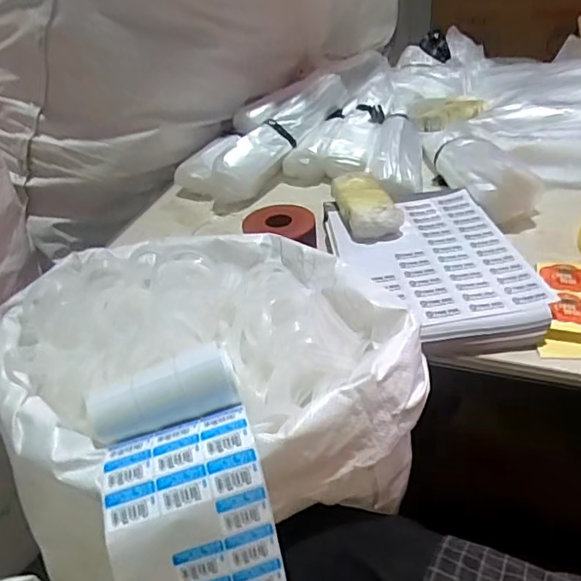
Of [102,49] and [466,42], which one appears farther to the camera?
[466,42]

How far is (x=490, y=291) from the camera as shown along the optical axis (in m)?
0.602

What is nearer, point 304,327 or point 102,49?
point 304,327

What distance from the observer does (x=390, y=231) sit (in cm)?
70.3

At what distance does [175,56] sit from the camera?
3.122 feet

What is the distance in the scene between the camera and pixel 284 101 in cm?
98.6

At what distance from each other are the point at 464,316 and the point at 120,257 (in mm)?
391

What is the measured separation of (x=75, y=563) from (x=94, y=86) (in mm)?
754

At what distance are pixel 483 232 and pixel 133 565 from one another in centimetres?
55.2

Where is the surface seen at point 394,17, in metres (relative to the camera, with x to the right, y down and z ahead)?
(0.217, -0.570, 1.132)

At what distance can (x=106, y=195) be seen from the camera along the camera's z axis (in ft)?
3.290

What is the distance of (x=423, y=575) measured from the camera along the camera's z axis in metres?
0.400

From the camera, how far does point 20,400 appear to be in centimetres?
46.3

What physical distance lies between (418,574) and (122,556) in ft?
0.695

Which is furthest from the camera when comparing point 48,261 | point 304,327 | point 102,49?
point 48,261

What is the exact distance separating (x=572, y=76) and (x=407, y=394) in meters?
0.881

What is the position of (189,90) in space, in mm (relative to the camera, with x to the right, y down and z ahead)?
(-185, -367, 993)

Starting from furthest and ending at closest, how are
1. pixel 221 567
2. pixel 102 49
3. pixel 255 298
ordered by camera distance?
pixel 102 49 → pixel 255 298 → pixel 221 567

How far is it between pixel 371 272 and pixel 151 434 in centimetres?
33.6

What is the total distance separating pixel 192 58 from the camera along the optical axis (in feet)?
3.180

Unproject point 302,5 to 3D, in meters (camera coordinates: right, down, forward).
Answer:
(0.020, -0.500, 0.951)

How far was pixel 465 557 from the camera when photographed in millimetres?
420

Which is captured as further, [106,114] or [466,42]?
[466,42]
